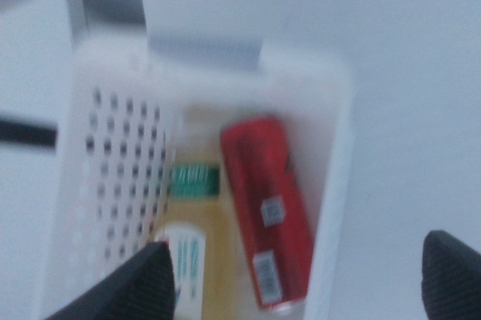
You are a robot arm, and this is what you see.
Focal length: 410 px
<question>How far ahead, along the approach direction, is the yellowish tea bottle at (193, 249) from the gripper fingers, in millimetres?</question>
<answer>around 179 mm</answer>
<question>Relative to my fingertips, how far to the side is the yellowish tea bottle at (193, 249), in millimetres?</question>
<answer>left by 80 mm</answer>
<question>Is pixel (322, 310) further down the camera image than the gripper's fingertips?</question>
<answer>yes</answer>
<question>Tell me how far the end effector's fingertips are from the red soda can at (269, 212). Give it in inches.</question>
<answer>around 8.2 in</answer>
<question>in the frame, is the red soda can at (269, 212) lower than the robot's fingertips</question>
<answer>no</answer>
